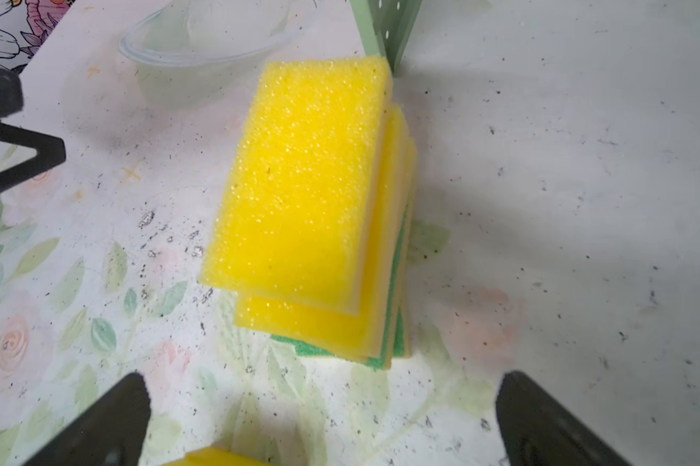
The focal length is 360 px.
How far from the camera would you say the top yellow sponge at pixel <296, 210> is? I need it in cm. 16 centimetres
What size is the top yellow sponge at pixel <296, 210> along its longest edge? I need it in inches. 4 inches
